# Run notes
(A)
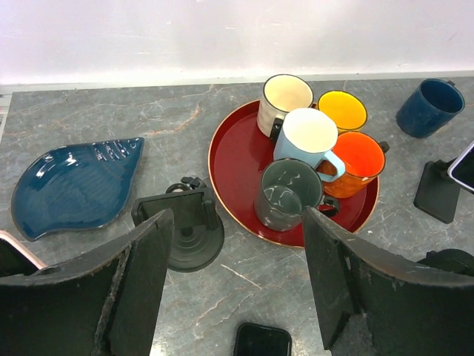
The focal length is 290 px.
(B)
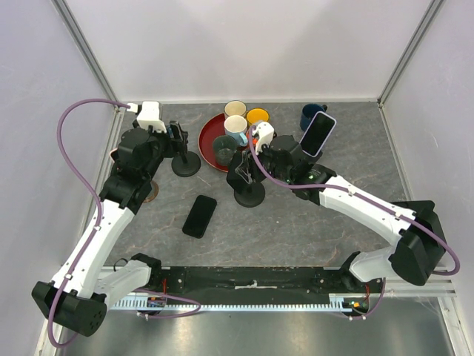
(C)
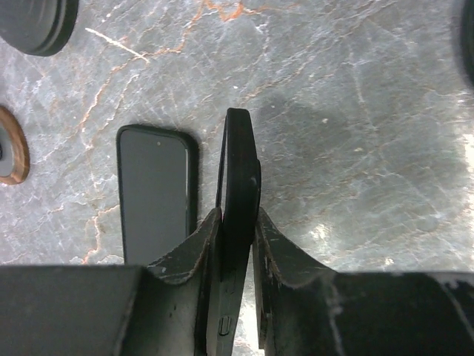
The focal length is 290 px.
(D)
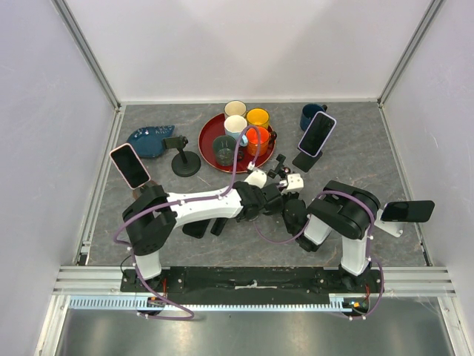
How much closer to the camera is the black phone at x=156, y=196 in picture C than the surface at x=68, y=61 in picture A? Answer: 12.0 in
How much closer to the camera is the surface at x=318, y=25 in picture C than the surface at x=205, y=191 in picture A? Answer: 4.0 in
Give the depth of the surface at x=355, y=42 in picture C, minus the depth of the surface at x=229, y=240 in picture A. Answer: -11.7 in
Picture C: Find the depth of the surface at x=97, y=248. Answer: around 12.1 in
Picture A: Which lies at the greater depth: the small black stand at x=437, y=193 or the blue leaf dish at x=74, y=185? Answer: the small black stand
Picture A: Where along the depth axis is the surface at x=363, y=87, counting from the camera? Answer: around 25.8 in
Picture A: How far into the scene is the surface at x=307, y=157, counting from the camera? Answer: around 16.5 in
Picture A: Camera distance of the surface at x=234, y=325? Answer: around 15.7 in
